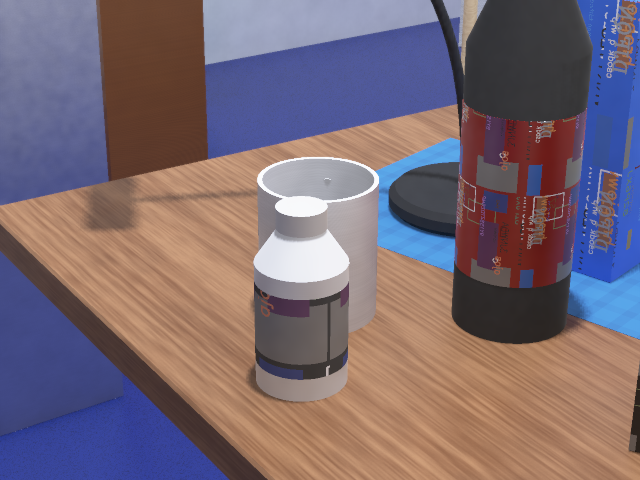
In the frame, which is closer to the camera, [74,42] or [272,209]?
[272,209]

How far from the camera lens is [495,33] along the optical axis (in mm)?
746

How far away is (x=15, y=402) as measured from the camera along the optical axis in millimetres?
2358

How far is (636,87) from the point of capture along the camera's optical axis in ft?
2.751

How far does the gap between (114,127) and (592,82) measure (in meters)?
2.408

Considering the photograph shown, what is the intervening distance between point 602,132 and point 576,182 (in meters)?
0.086

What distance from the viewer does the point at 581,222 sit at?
893mm

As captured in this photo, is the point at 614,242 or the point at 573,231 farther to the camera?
the point at 614,242

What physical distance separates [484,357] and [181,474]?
1.541 m

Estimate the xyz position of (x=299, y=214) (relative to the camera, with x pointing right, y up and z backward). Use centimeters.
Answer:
(-1.2, 1.4, -71.9)

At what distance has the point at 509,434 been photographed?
722 mm

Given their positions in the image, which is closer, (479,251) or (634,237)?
(479,251)

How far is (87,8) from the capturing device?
2.163 meters

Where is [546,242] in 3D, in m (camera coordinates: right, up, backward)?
(0.140, -0.002, -0.788)

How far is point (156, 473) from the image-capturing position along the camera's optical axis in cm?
226.5

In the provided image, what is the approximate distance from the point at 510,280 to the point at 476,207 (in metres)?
0.051

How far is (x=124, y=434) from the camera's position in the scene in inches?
93.56

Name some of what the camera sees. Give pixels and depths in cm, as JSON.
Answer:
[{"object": "bottle", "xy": [301, 305], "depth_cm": 72.5}]
